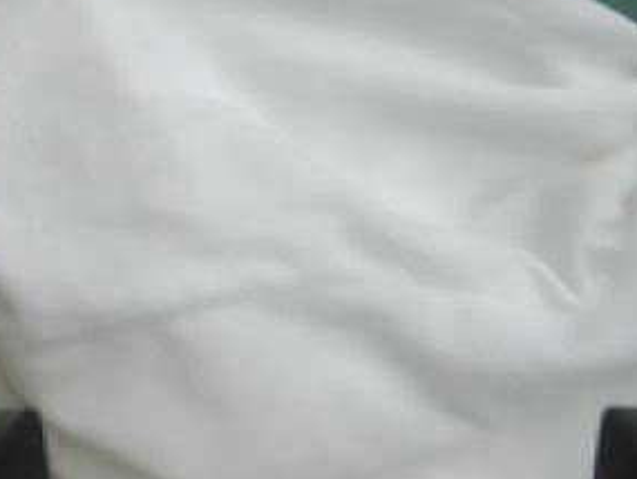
What is the distance between the spot at pixel (200, 126) and the white cloth at (329, 276), measured point to point? [centimetres] Reply in plain English.
Roughly 4.3 cm.
Depth check: is the spot at pixel (21, 437) in front of the spot at pixel (436, 292) from the camera's point of view? (yes/no)
Yes.
Find the depth of the white cloth at (329, 276). [centimetres] Reply in plain English.
Approximately 24.3 cm.
